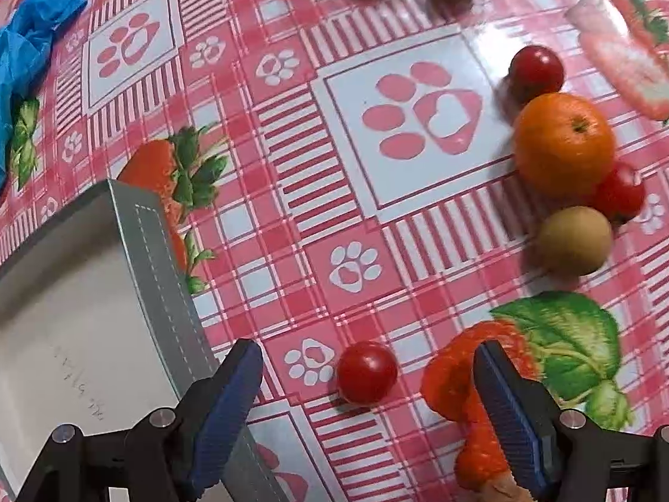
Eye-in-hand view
In reality, the cherry tomato is 23 millimetres wide.
The distance from the camera to the cherry tomato is 120 millimetres.
